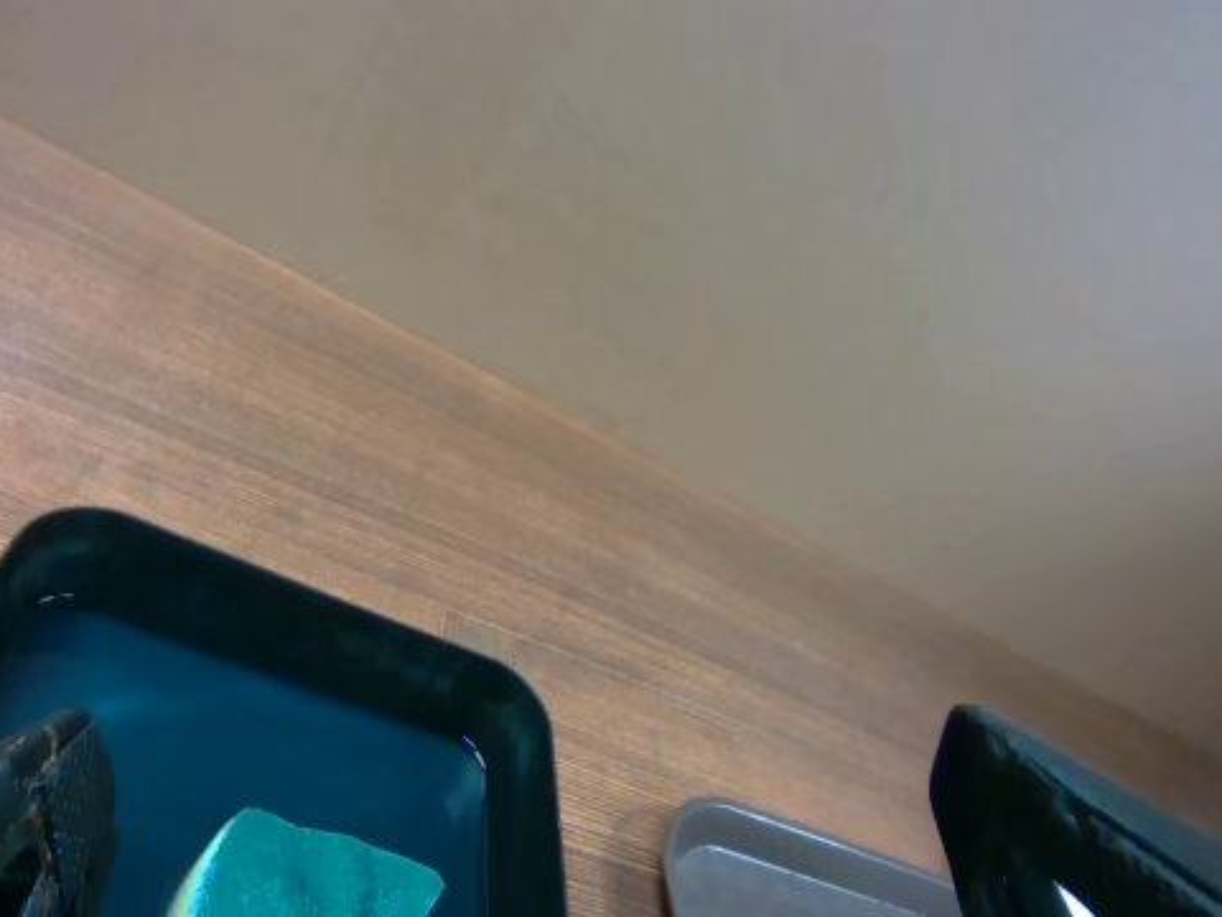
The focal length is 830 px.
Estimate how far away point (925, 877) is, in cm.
39.4
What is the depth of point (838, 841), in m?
0.38
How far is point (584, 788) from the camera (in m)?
0.34
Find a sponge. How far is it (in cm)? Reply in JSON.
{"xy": [276, 869], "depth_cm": 21.6}
